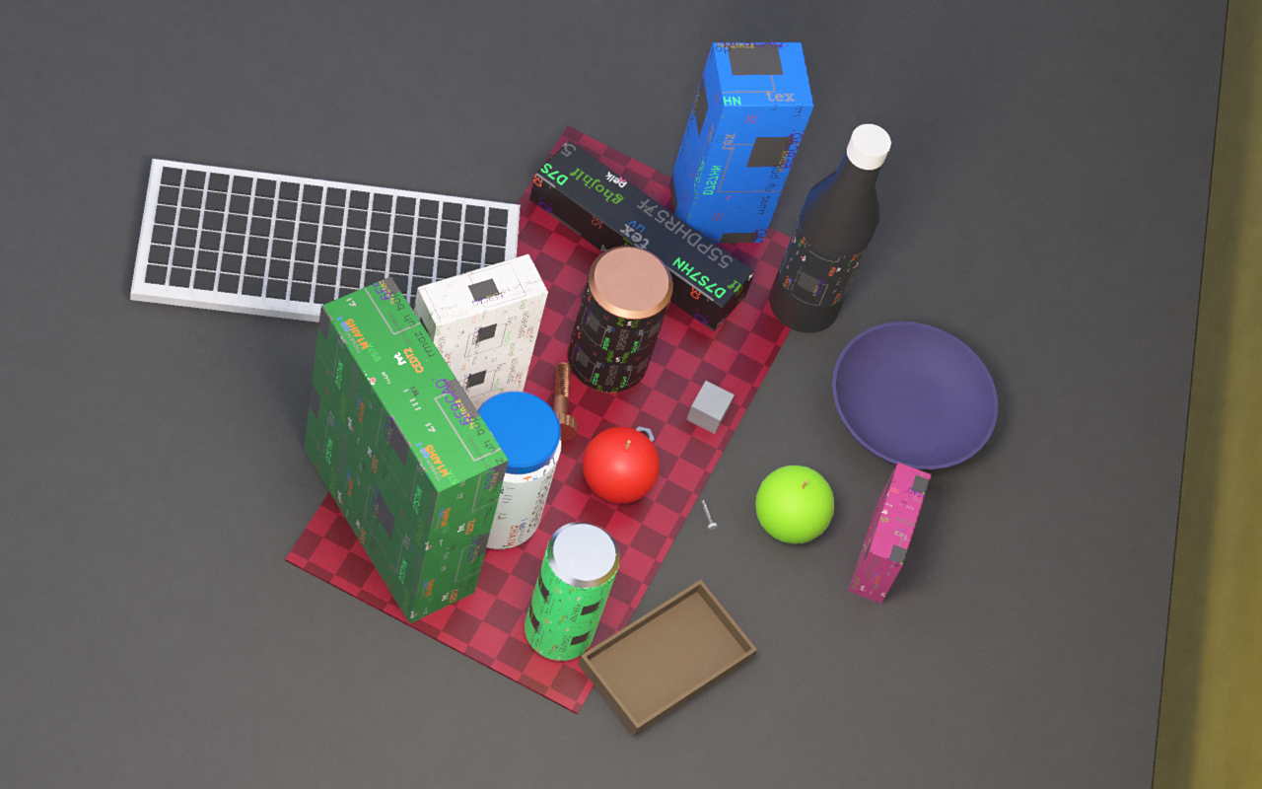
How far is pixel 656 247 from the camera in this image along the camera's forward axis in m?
2.129

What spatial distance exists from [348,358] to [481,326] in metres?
0.132

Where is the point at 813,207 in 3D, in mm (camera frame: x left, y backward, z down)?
(-143, -2041, -146)

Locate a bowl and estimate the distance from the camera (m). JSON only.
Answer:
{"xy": [914, 395], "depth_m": 2.143}

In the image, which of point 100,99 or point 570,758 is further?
point 100,99

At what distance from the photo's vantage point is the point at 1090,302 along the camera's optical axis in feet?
7.299

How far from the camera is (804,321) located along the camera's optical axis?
7.031 feet

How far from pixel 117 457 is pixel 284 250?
0.221 m

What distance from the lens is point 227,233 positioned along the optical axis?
209.8cm

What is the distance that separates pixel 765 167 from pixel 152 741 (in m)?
0.660

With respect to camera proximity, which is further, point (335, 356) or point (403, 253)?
point (403, 253)

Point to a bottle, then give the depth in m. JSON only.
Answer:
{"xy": [831, 237], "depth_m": 2.040}

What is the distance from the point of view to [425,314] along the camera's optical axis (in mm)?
1920

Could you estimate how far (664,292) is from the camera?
2008 millimetres

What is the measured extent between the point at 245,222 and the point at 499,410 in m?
0.319

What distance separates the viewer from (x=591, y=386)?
209.0 centimetres

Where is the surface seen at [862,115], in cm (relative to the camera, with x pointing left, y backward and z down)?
(-20.2, -228.5, -24.3)

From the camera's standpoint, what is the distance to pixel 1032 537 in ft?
6.884

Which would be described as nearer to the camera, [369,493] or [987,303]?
[369,493]
